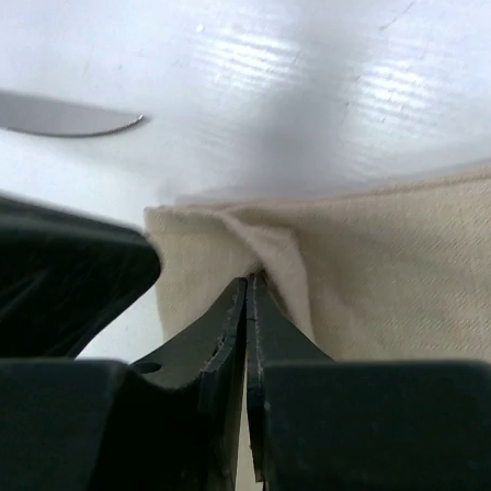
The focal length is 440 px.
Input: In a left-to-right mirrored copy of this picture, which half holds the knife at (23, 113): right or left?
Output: right
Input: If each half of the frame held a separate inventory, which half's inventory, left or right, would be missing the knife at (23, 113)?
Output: right
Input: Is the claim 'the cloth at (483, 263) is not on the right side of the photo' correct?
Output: no
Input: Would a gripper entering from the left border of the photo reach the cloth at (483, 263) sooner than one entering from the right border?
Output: no
